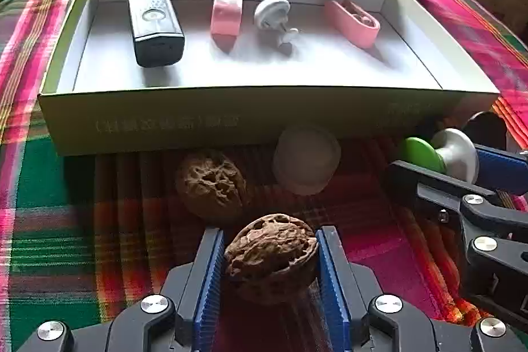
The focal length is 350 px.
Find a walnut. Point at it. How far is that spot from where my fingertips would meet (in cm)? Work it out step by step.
Where the fingertips would meet: pixel (269, 239), depth ≈ 13.1 cm
Walnut: pixel (211, 186), depth ≈ 11.7 cm
Forward = object depth − fingertip depth = 11.7 − 13.1 = -1.4 cm
Right of the fingertips ≈ -1.9 cm
Down from the fingertips ≈ -2.2 cm
Straight-line distance = √(forward² + right² + down²) = √((-1.4)² + (-1.9)² + (-2.2)²) = 3.2 cm
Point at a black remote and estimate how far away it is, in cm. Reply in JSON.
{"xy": [154, 21], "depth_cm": 17.3}
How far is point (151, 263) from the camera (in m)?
0.117
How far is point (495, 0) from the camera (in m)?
0.680
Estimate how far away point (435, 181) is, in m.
0.126
